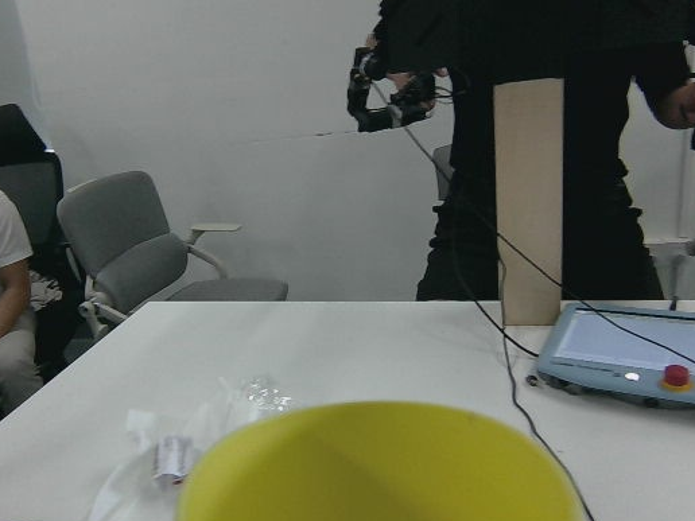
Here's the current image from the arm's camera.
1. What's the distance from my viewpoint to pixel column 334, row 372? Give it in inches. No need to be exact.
39 in
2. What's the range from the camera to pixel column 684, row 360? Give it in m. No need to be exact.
0.86 m
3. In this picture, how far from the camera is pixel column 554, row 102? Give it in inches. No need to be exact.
36 in
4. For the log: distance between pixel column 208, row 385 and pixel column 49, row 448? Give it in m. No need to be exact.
0.24 m
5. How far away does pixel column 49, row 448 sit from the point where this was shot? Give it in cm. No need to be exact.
87 cm
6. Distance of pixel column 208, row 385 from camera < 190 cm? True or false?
true
